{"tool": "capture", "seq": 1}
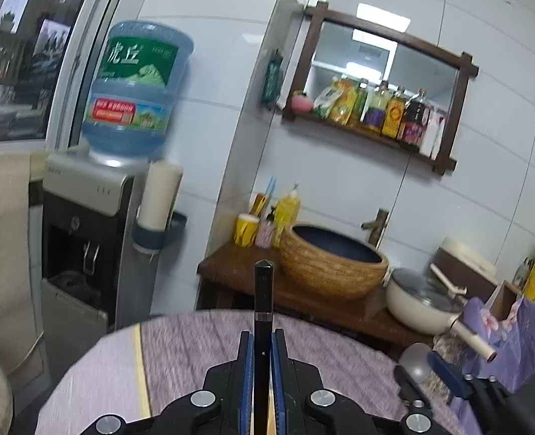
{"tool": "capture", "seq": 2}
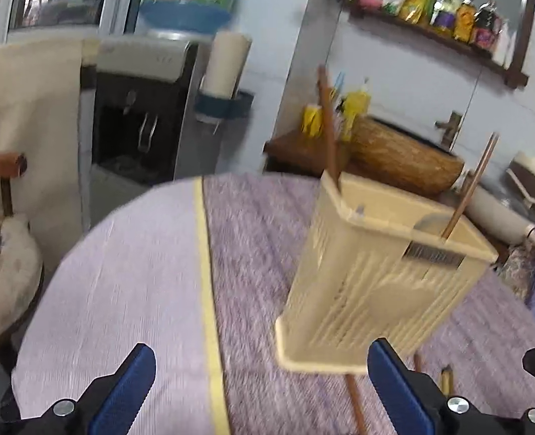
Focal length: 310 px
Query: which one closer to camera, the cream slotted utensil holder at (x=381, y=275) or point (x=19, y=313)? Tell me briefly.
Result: The cream slotted utensil holder at (x=381, y=275), I think.
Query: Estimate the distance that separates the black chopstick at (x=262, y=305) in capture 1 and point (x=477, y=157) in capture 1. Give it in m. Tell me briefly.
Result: About 1.381m apart.
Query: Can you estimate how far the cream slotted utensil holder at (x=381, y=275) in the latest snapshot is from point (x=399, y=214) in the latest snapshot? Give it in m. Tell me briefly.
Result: Somewhere around 0.078m.
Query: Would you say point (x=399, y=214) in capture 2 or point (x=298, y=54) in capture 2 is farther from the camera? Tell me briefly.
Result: The more distant is point (x=298, y=54) in capture 2.
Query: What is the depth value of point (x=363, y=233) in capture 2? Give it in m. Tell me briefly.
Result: Roughly 0.170m from the viewpoint.
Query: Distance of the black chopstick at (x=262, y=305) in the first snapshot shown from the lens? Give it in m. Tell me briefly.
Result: Its depth is about 0.106m.
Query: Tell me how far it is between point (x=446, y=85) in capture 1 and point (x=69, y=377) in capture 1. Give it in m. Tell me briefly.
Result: The distance is about 1.531m.
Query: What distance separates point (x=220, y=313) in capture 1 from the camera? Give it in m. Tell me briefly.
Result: It's 0.671m away.
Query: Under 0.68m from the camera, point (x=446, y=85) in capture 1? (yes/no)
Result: no
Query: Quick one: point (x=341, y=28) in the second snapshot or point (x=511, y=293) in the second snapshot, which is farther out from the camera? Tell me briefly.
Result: The more distant is point (x=341, y=28) in the second snapshot.
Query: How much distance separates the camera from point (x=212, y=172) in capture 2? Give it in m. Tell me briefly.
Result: Looks like 1.023m.
